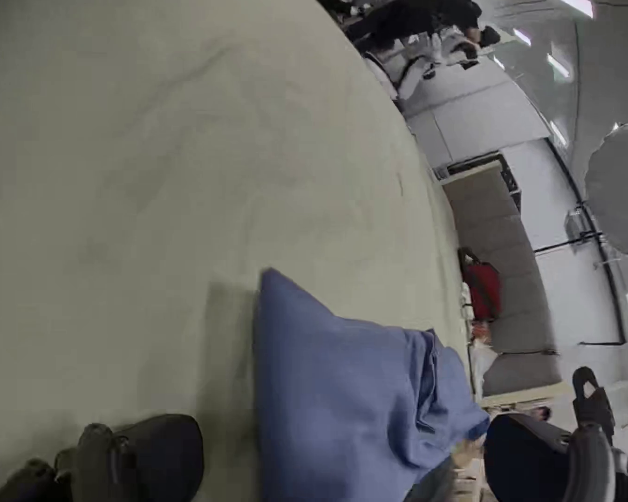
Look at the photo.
distance to the point at (556, 194) minus distance to the point at (508, 235): 395 cm
distance between the point at (136, 144) and the point at (556, 194): 819 cm
the point at (118, 212) observed depth: 9 cm
3D distance between the point at (321, 71) and the point at (520, 381): 117 cm
